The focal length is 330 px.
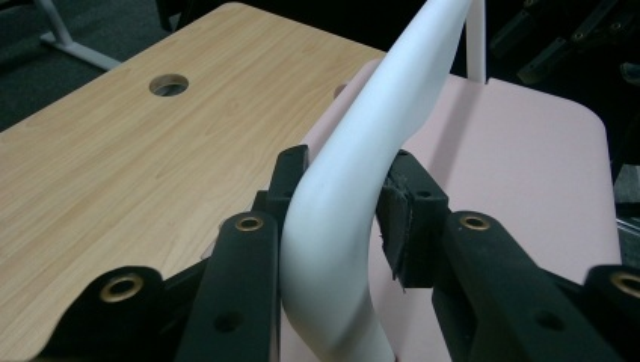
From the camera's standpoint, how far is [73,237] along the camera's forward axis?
290 millimetres

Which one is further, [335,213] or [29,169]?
[29,169]

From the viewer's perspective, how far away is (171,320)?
0.065 meters

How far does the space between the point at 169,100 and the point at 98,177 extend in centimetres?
13.2

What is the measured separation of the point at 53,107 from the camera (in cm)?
38.8

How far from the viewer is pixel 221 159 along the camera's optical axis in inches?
14.24

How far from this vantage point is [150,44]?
1.631 meters

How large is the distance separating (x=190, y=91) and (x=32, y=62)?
5.240ft

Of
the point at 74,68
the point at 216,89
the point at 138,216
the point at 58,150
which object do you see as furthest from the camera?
the point at 74,68

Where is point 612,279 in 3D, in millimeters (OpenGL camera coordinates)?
(57, -19, -64)

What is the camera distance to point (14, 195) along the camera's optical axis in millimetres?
311

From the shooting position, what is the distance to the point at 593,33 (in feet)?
0.865

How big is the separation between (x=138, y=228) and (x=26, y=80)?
161.9cm

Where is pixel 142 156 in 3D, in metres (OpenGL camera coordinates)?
(-0.193, 0.028, -0.355)

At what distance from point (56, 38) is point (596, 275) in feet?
6.612

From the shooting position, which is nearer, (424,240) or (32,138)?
(424,240)

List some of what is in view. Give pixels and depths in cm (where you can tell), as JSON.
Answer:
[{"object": "handle", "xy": [400, 91], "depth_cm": 9.5}, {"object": "pink lid", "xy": [521, 165]}]

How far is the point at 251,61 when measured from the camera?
48.3 cm
